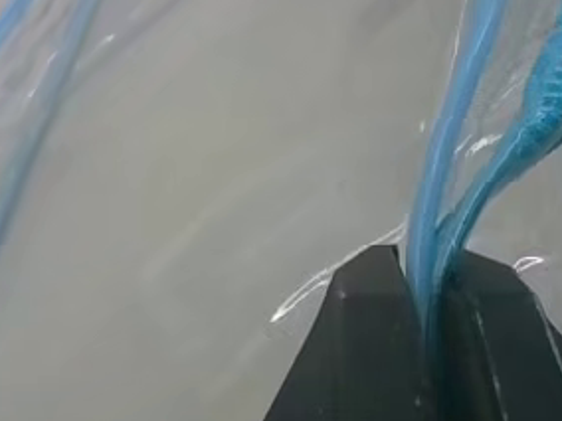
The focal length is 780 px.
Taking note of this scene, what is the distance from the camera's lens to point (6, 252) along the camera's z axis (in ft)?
0.811

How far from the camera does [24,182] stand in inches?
10.15

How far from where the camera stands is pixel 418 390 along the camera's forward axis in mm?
65

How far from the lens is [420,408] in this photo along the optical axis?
0.064 m

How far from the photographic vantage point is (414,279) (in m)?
0.082

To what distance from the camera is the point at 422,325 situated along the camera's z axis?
80 mm

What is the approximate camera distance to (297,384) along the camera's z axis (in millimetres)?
71

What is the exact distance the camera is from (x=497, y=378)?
0.065 m
